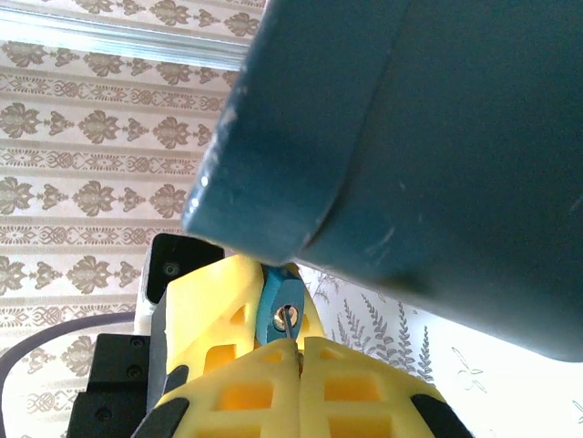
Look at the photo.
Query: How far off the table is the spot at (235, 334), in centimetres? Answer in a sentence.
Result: Relative to the table, the height of the spot at (235, 334) is 9.8 cm.
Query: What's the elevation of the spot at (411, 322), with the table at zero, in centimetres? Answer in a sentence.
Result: The spot at (411, 322) is 0.0 cm above the table.
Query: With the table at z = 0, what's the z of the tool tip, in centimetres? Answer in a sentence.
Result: The fingertips are 8.3 cm off the table.
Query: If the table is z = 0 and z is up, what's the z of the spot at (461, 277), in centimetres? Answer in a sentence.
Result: The spot at (461, 277) is 5.3 cm above the table.
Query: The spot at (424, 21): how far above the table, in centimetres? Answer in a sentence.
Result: Measured up from the table, the spot at (424, 21) is at 7.0 cm.
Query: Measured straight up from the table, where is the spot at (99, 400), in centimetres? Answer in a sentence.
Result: Relative to the table, the height of the spot at (99, 400) is 14.6 cm.
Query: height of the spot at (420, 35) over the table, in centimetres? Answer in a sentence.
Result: Relative to the table, the height of the spot at (420, 35) is 7.0 cm.
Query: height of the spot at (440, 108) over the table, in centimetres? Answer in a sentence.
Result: Relative to the table, the height of the spot at (440, 108) is 6.5 cm.
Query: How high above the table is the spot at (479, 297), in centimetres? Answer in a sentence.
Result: The spot at (479, 297) is 4.6 cm above the table.
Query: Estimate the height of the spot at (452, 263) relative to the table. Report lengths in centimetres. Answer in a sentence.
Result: Relative to the table, the height of the spot at (452, 263) is 5.7 cm.
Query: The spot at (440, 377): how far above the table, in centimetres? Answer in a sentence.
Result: Measured up from the table, the spot at (440, 377) is at 0.0 cm.
